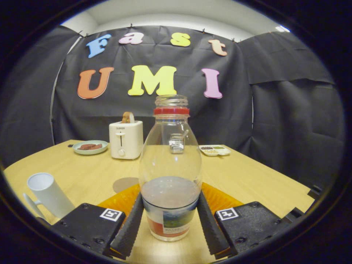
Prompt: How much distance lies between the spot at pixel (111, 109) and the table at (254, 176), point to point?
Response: approximately 90.1 centimeters

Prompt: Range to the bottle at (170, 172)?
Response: approximately 9.1 centimeters

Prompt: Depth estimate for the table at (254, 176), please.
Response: approximately 34.0 centimeters

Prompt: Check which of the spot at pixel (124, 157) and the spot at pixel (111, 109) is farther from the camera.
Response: the spot at pixel (111, 109)

